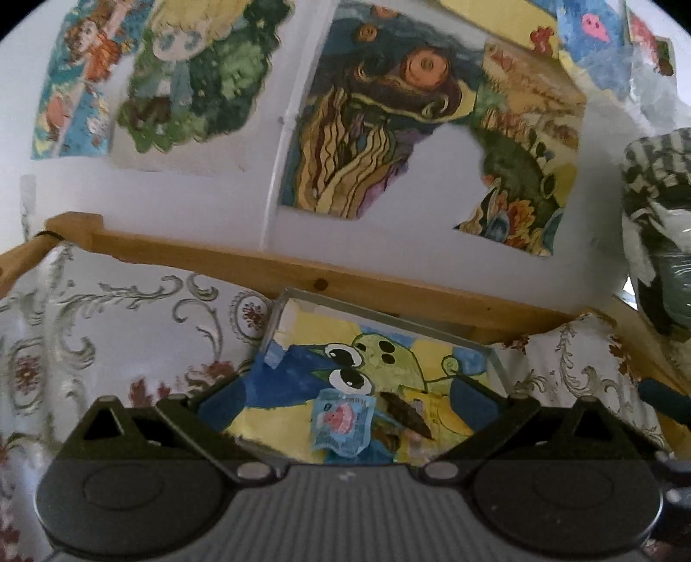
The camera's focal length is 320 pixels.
What is the depth value of the shallow tray near (403, 360)?
=> 449 millimetres
Where in the image do you see the dark brown snack, and how far from the camera (in millimetres)?
=> (406, 413), 342 millimetres
Estimate how far from the lens the surface at (222, 354) is.
=> 324 millimetres
Judge whether the surface at (154, 139) lies more than 700 millimetres away from the camera. True or false?
=> false
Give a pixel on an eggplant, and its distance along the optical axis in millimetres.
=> This image doesn't seem to have an eggplant in it.
